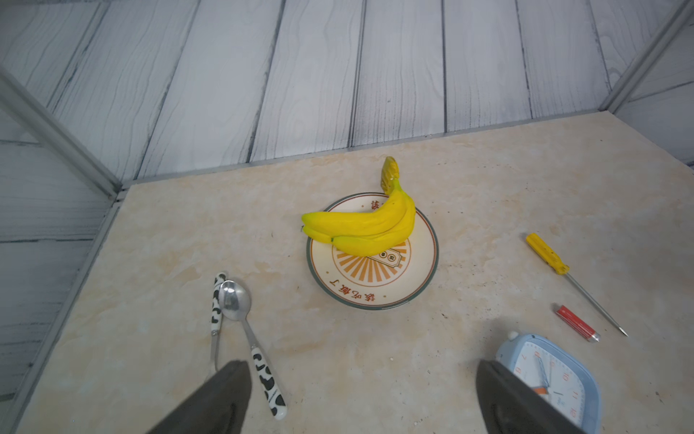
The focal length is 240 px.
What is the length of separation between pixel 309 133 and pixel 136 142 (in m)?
0.321

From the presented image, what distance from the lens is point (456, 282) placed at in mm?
353

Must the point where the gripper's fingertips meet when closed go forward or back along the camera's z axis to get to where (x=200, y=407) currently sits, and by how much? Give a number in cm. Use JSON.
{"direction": "back", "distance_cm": 2.8}

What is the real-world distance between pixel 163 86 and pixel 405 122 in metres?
0.456

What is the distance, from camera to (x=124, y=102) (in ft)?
1.344

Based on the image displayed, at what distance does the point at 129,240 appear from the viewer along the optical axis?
15.83 inches

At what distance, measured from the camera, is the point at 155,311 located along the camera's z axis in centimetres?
33.6

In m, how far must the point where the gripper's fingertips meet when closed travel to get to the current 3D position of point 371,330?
0.234

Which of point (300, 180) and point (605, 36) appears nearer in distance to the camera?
point (300, 180)

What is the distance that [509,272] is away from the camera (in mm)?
361

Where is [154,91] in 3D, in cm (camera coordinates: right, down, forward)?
(-33.7, -21.9, 40.8)

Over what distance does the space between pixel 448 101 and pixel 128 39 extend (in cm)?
56.9

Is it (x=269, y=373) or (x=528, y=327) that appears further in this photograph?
(x=528, y=327)

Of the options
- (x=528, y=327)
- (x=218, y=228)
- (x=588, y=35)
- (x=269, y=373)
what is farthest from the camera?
(x=588, y=35)

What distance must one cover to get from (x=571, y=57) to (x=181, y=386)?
89.9 centimetres

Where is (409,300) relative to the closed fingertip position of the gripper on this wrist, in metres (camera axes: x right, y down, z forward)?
(0.070, 0.035, 0.221)

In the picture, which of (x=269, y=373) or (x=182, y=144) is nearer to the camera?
(x=269, y=373)

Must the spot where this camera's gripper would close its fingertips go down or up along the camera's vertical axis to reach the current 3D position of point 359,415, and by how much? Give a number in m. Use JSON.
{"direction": "down", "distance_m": 0.140}

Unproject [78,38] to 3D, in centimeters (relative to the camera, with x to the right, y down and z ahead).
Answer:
(-39.6, -25.7, 35.0)

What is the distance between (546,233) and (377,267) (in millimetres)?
288

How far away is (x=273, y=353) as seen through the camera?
11.92 inches

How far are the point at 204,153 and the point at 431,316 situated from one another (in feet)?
1.656

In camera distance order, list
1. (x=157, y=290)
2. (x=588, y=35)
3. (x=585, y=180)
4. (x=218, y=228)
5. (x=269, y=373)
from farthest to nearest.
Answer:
1. (x=588, y=35)
2. (x=585, y=180)
3. (x=218, y=228)
4. (x=157, y=290)
5. (x=269, y=373)

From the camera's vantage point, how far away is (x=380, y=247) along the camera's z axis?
13.46 inches

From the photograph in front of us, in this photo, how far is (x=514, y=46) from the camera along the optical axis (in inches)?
19.58

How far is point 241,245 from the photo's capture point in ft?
1.293

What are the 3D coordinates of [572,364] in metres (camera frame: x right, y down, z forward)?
(0.233, 0.134, 0.260)
